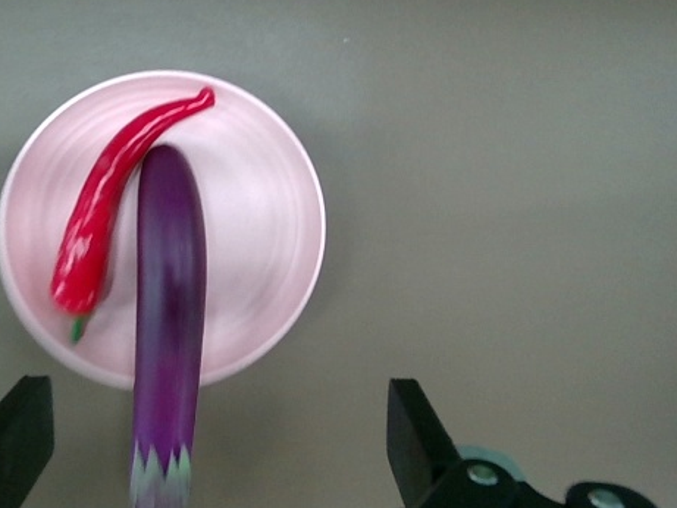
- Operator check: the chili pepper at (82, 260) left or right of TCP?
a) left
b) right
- a) left
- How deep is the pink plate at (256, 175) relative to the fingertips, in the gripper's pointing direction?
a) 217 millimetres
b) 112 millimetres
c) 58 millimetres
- a) 217 millimetres
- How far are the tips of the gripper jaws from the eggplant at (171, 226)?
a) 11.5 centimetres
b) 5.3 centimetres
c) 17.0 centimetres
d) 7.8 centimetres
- c) 17.0 centimetres
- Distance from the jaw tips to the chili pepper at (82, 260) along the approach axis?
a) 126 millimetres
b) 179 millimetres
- b) 179 millimetres
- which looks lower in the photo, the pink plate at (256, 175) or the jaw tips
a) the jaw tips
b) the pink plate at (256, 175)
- a) the jaw tips
